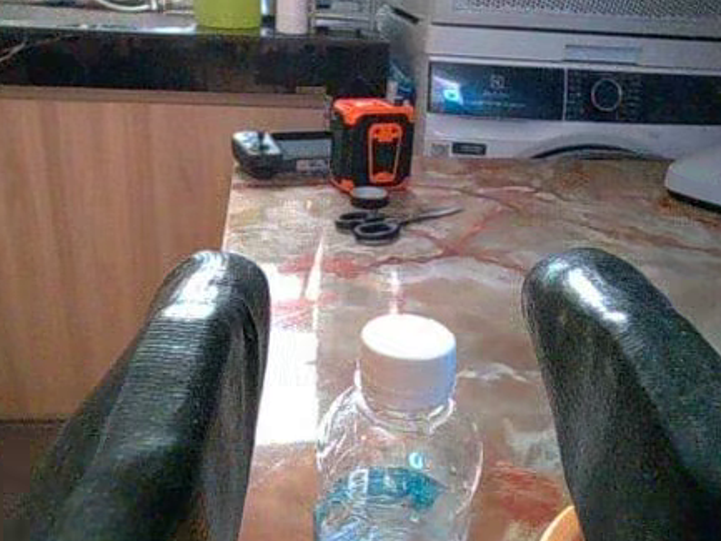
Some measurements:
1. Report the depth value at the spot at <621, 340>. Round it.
0.08 metres.
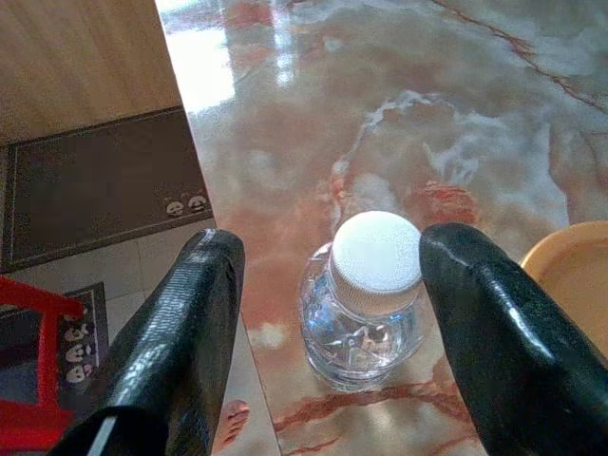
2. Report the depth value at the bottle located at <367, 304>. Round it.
0.11 metres.
